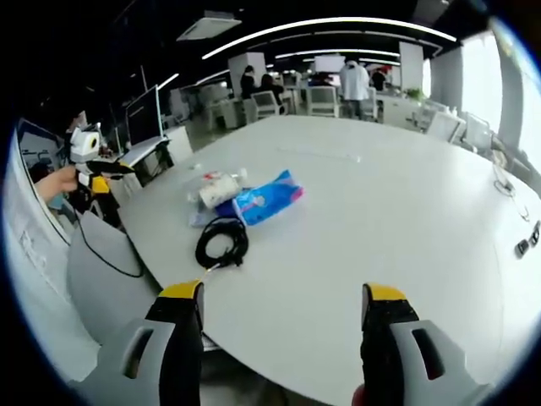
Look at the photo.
How far does the camera sit from the spot at <212, 268>?
a: 10.9 in b: 7.4 in

a

How much is the distance from the spot at <255, 91> to the dark monitor at <144, 113>?
a: 61.9 in b: 18.3 in c: 33.6 in d: 113.9 in

d

So how far away from us is the spot at <199, 164> in this picture?
a: 15.2 in b: 8.9 in c: 25.9 in d: 44.2 in

c

Is it more than 10 in from the camera to the spot at <269, 205>?
a: No b: Yes

b

Give the depth of the dark monitor at <144, 113> relative to the camera.
a: 98.2 in b: 46.0 in c: 10.1 in d: 21.5 in

d

How far from the camera would you say the spot at <399, 241> is?
a: 22.4 in b: 10.7 in

b

What is the distance between the camera and the spot at <188, 258>?
a: 12.1 in b: 24.1 in c: 48.2 in d: 6.0 in

a

